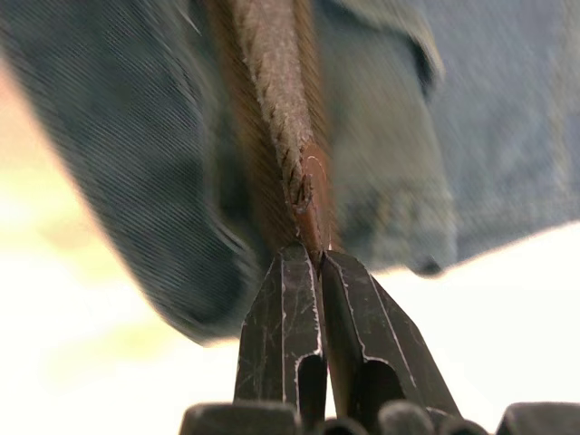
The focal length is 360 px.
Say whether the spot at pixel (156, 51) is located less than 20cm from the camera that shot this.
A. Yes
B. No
A

